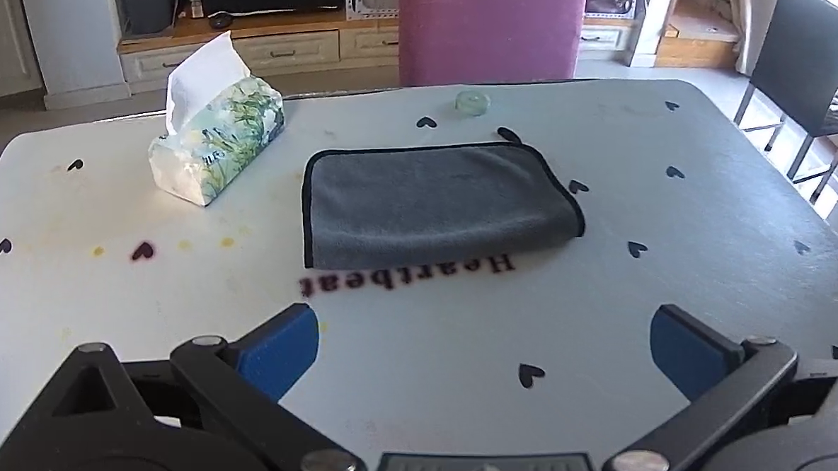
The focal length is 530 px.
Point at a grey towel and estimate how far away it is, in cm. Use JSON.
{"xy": [420, 206], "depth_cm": 58.5}
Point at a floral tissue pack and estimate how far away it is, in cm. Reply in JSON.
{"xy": [224, 113], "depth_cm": 56.2}
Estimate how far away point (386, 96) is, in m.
0.760
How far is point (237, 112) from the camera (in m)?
0.578
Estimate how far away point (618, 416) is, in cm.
42.5
